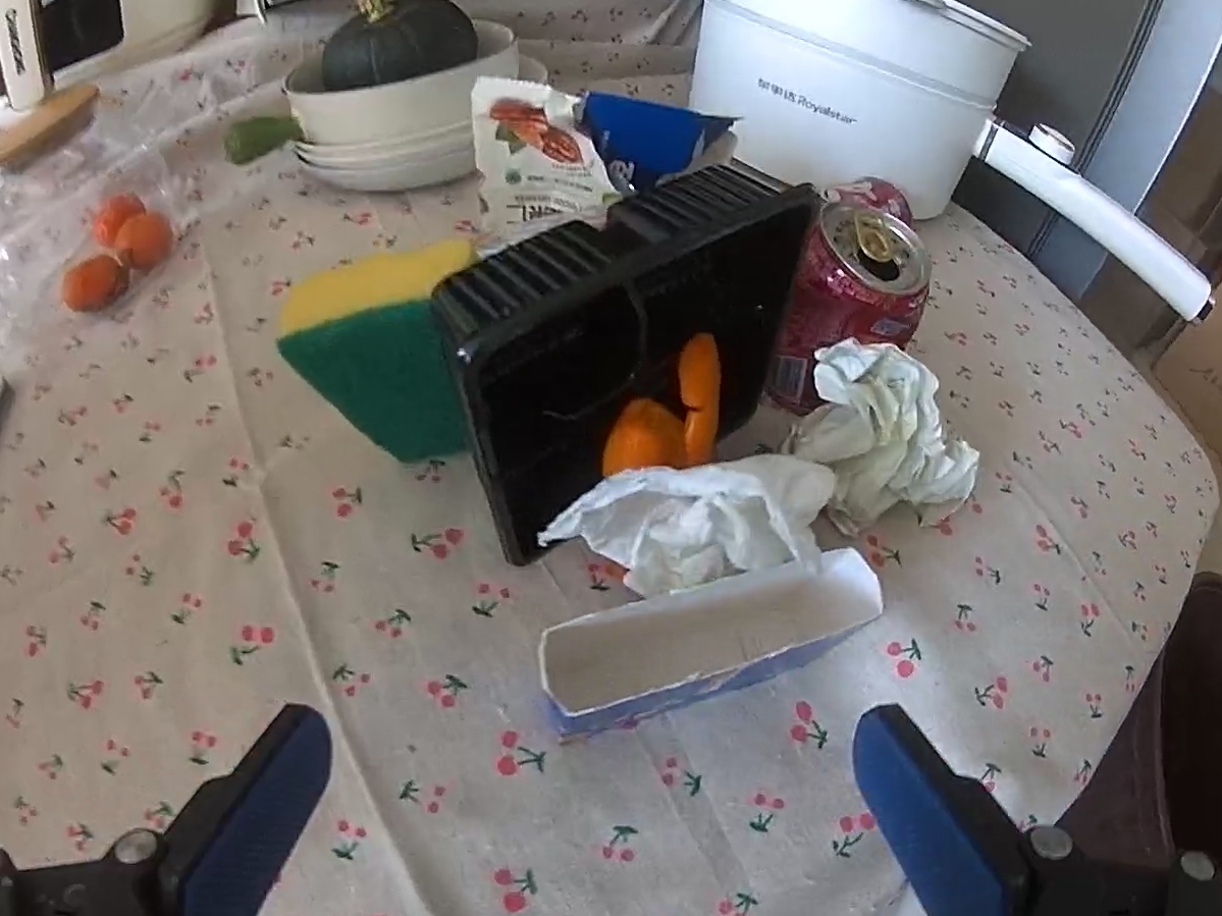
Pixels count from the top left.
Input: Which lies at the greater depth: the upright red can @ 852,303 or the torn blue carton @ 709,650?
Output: the upright red can
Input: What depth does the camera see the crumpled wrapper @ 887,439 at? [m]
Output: approx. 0.196m
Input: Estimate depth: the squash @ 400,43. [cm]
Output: approx. 26.6cm
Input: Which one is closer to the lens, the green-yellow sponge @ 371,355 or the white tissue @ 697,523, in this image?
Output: the white tissue
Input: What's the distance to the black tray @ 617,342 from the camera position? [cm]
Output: approx. 16.8cm
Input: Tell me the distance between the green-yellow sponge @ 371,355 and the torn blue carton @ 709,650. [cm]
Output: approx. 12.3cm
